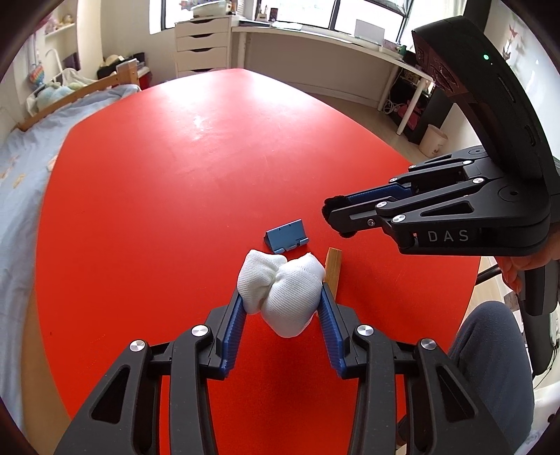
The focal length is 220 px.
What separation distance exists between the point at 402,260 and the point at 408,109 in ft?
5.42

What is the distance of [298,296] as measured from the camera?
3.94 inches

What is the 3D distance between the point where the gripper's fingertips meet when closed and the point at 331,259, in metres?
0.06

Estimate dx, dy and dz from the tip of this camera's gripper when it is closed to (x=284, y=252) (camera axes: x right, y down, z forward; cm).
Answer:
(0.2, -2.2, 4.3)

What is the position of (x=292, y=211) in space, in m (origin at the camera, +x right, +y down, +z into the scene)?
(0.009, -0.024, 0.198)

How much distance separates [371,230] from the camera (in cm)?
19.8

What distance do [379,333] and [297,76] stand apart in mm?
1989

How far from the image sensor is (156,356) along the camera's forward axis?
0.06 metres

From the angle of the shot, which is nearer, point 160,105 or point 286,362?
point 286,362

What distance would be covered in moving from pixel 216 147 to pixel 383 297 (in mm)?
243

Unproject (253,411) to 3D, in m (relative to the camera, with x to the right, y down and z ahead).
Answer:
(-0.019, 0.113, 0.105)

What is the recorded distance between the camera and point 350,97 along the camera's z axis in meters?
1.60

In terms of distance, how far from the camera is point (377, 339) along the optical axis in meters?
0.07

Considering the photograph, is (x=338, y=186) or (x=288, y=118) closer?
(x=338, y=186)

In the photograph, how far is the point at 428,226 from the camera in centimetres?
7.7

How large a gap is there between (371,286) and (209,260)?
13.3cm

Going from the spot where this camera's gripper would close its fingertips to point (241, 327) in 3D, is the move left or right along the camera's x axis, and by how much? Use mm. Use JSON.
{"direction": "left", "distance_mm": 20}

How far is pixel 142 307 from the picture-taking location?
5.17 inches

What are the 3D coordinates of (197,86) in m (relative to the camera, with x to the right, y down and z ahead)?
(-0.191, -0.340, 0.369)

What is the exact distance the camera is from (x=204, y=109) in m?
0.30

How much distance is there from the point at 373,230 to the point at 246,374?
168 millimetres

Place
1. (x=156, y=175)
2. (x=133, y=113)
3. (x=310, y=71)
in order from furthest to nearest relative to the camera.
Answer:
(x=310, y=71), (x=133, y=113), (x=156, y=175)

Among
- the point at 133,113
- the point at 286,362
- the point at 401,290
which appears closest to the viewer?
the point at 286,362

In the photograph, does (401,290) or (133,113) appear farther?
(133,113)

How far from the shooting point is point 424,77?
0.94 m

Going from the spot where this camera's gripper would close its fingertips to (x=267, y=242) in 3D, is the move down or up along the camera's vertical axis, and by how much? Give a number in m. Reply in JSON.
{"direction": "up", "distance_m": 0.031}

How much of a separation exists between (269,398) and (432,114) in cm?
186.6
